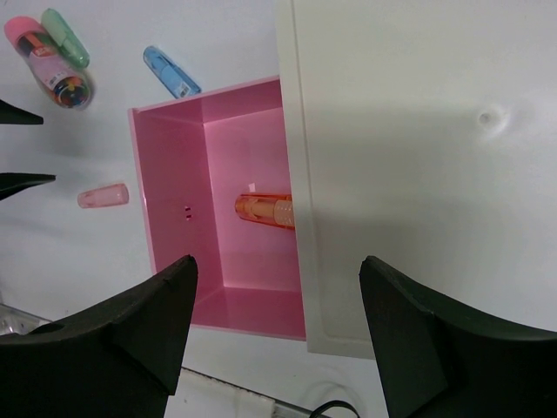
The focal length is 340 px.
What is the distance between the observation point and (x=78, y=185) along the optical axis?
1.534 feet

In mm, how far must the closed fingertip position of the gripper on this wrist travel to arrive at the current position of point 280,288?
132

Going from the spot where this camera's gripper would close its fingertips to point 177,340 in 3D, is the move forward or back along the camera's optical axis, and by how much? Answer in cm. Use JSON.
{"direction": "back", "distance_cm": 3.0}

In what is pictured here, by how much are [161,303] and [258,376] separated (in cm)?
34.3

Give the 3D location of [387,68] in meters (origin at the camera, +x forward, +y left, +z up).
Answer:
(0.153, -0.046, 0.065)

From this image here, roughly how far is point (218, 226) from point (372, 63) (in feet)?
0.61

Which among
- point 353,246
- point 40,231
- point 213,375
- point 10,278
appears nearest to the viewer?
point 353,246

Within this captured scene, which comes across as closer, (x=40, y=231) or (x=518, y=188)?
(x=518, y=188)

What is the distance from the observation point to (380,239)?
16.7cm

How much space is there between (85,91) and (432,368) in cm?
47.4

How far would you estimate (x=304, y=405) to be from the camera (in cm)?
38.7

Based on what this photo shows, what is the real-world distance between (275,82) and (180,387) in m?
0.42

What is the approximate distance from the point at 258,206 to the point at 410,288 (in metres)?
0.17

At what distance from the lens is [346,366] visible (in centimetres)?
35.8

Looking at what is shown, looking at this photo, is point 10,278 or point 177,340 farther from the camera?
point 10,278

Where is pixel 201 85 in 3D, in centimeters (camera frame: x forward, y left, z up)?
(36.9, 9.0, 13.8)

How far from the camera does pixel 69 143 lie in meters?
0.46

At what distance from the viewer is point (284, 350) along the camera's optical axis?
38.4 cm

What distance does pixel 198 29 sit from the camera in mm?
359

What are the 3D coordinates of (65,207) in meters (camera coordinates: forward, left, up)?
(0.486, 0.314, 0.008)

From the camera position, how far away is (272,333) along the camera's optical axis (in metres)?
0.20

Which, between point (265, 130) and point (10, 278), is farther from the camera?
point (10, 278)

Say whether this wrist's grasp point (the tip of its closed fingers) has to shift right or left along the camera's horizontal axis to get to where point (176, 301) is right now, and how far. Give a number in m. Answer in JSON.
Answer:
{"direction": "left", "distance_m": 0.035}

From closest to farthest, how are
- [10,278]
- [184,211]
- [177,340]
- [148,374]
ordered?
[148,374]
[177,340]
[184,211]
[10,278]

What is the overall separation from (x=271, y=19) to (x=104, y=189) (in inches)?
11.47

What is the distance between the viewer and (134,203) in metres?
0.43

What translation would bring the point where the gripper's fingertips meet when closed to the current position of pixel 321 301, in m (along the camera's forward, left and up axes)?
(0.034, -0.022, -0.026)
